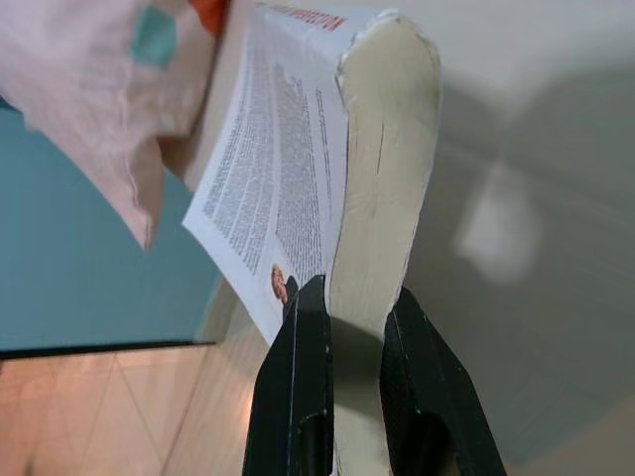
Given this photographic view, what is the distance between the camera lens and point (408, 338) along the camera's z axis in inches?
2.88

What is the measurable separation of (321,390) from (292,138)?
0.331 feet

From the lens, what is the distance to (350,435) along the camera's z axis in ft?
0.301

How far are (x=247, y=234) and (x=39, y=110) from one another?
22.2 centimetres

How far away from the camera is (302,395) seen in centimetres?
6.5

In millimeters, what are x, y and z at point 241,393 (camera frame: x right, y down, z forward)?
(-178, 380, 961)

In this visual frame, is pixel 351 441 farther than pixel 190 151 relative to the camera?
No

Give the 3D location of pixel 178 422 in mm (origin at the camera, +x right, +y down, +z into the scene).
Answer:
(-396, 541, 1152)

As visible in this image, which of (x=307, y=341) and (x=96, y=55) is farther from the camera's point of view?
(x=96, y=55)

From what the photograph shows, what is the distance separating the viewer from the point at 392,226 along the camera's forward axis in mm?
71

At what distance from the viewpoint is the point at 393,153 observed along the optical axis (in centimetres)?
6.7

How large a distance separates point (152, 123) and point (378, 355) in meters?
0.282

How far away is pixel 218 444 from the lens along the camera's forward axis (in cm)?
98.7

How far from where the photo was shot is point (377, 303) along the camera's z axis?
77 millimetres

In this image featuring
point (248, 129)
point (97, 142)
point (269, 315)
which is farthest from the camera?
point (97, 142)

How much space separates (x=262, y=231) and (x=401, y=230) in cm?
12.7

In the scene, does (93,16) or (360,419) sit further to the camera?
(93,16)

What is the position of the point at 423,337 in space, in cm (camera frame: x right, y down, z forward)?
(2.0, 1.9, 7.4)

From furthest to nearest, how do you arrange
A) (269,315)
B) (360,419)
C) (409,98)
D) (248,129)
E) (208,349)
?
1. (208,349)
2. (248,129)
3. (269,315)
4. (360,419)
5. (409,98)

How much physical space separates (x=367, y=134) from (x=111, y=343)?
99.7cm

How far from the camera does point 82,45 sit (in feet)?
0.824

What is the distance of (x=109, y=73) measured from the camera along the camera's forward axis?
0.266 m

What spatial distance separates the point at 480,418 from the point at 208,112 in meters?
0.343
